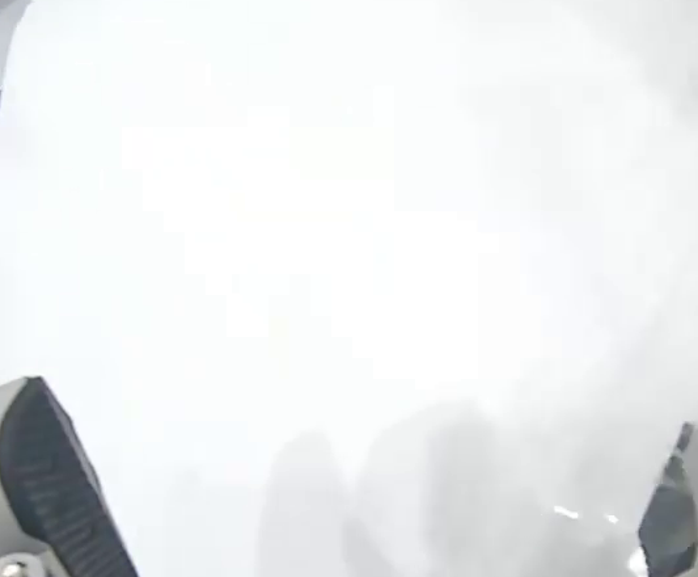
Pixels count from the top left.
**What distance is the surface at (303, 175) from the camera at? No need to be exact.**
Roughly 24 cm from the viewpoint.

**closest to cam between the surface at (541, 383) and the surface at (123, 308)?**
The surface at (541, 383), by the look of it.

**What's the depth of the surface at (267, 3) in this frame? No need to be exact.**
It's roughly 30 cm from the lens.

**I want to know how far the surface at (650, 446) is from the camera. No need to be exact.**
It's about 14 cm away.

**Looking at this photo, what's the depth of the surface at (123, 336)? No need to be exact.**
27 cm from the camera.

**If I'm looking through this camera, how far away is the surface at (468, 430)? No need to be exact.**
That's 17 cm.

